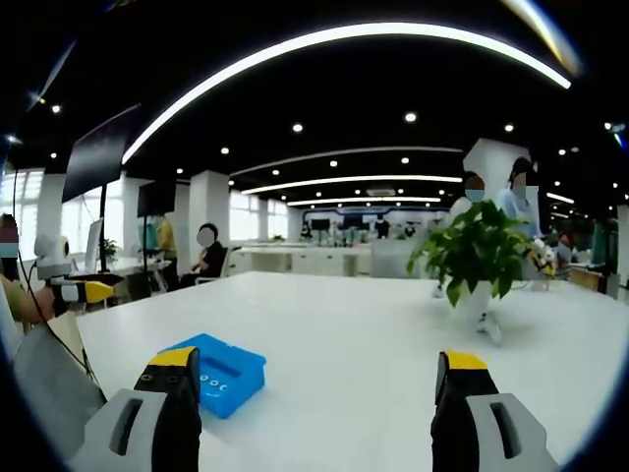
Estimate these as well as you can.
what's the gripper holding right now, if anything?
nothing

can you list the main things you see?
blue plastic object, potted plant, white table, people, screens, ceiling lights

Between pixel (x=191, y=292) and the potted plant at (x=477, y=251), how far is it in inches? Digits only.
41.4

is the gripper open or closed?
open

